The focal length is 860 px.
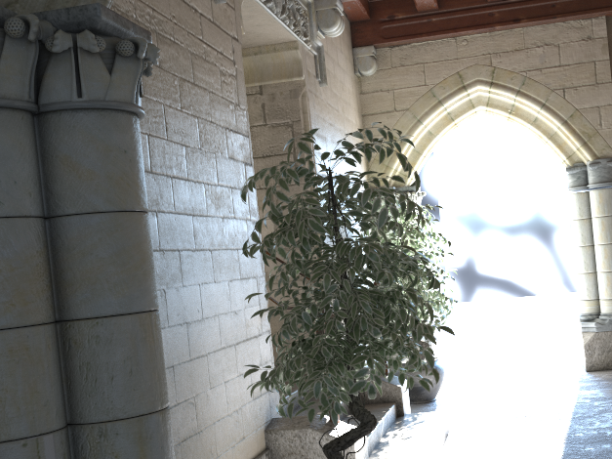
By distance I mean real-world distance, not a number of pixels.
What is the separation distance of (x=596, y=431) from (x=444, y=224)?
15.0ft

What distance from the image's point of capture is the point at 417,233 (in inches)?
250

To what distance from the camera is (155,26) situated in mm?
3307

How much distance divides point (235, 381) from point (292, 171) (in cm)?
111

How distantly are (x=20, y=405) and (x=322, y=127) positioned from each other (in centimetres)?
430

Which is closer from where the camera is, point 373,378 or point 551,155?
point 373,378

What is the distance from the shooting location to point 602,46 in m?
7.09

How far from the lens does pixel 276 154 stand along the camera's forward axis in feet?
18.5

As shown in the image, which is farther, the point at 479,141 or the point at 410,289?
the point at 479,141

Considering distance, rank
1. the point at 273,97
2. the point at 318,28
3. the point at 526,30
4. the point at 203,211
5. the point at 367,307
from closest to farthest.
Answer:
1. the point at 367,307
2. the point at 203,211
3. the point at 273,97
4. the point at 318,28
5. the point at 526,30

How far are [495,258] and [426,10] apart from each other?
117 inches

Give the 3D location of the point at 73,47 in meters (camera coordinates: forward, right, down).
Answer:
(1.99, -0.51, -0.40)

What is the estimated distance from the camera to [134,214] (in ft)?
6.65

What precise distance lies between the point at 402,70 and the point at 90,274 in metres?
5.88

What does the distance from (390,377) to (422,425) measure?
1991 mm

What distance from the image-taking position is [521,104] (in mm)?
7313

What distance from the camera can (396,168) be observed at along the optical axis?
24.8 feet

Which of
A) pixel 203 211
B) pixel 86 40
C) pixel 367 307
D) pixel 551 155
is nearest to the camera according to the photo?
pixel 86 40

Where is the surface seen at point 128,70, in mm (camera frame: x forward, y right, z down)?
(2037, -401, -359)

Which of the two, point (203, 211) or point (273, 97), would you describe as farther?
point (273, 97)

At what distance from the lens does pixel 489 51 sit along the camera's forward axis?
7322 millimetres

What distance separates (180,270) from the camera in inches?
128

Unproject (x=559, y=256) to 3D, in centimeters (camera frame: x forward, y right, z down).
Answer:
(893, 268, 28)
